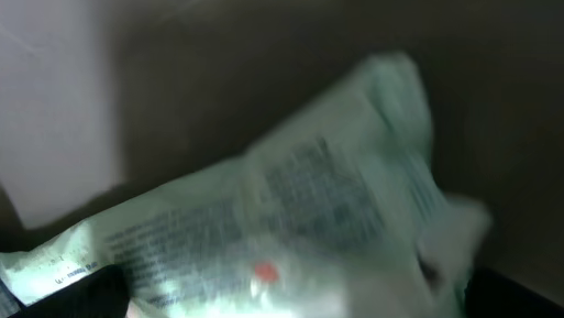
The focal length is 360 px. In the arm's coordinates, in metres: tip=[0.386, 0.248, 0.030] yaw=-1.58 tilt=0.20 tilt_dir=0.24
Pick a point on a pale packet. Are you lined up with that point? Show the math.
Pale packet: at (301, 208)
Where the gripper would land: (289, 286)
Gap right in the image ≈ 0.002 m
Gap up in the image ≈ 0.023 m
Image right, in the arm's axes = (cos(yaw), sin(yaw)) = (cos(-1.58), sin(-1.58)) = (-0.009, -1.000)
Image up, in the arm's axes = (-sin(yaw), cos(yaw)) = (1.000, -0.009)
Move = gap right * image right + gap up * image up = 0.002 * (-0.009, -1.000) + 0.023 * (1.000, -0.009) = (0.023, -0.002) m
Goal = tip + move = (0.386, 0.248) + (0.023, -0.002) = (0.409, 0.246) m
Distance to move = sqrt(0.023^2 + (-0.002)^2) = 0.023 m
Lined up (within 0.02 m)? 0.023 >= 0.02, so no
